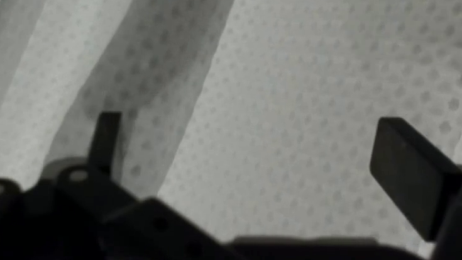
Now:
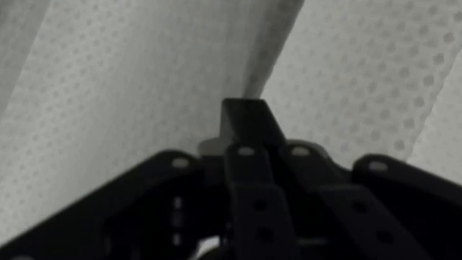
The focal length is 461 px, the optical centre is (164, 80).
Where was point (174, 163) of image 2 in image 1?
on the gripper
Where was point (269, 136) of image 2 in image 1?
on the gripper
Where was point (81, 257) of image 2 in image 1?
on the gripper
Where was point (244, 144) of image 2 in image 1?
on the gripper
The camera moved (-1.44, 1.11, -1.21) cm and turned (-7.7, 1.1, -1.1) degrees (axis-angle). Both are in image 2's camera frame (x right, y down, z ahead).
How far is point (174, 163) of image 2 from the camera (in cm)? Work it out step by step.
In image 1: it moves with the camera, so can't triangulate
Depth by eye ≈ 11.7 cm
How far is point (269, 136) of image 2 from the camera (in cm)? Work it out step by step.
In image 1: it moves with the camera, so can't triangulate
Depth by eye ≈ 13.8 cm
